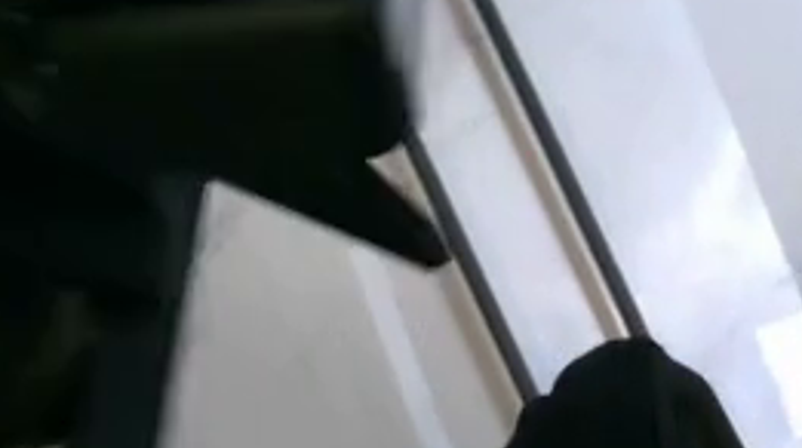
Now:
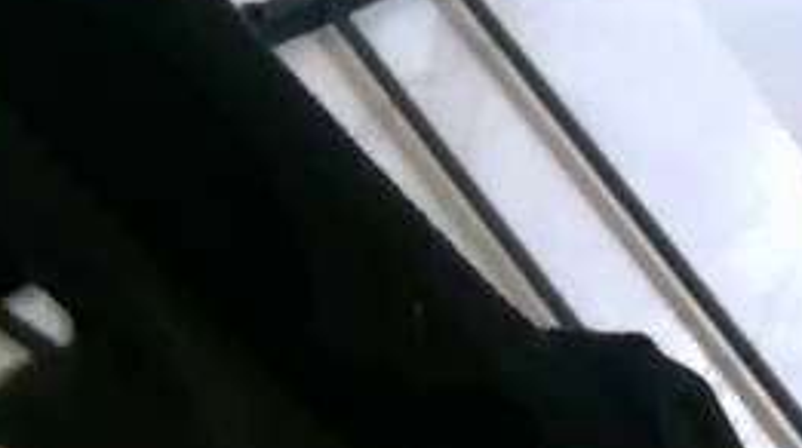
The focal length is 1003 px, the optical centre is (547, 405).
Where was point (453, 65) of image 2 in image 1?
[443, 49]
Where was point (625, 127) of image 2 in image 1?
[602, 150]
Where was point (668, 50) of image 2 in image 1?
[661, 81]
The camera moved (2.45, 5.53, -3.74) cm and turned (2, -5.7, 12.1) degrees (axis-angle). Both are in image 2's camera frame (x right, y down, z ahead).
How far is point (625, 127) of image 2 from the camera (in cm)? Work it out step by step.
Same point in image 1: (602, 150)
Lens distortion: small
With the camera's turn undone = (602, 150) rotated by (-2, 5.7, -12.1) degrees = (650, 169)
Disparity in y = 169 − 127 = 42 px
Pixels from centre = 169 − 405 = -236 px
Depth = (focal length × move down − pixels from centre × move ahead) / disparity = (1003 × 5.53 − (-236) × (-3.74)) / 42 = (5546.59 − 882.64) / 42 = 4663.95 / 42 = 111.0 cm
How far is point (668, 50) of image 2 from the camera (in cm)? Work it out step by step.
Same point in image 1: (661, 81)
Lens distortion: small
With the camera's turn undone = (661, 81) rotated by (-2, 5.7, -12.1) degrees = (693, 88)
Disparity in y = 88 − 50 = 38 px
Pixels from centre = 88 − 405 = -317 px
Depth = (focal length × move down − pixels from centre × move ahead) / disparity = (1003 × 5.53 − (-317) × (-3.74)) / 38 = (5546.59 − 1185.58) / 38 = 4361.01 / 38 = 114.8 cm
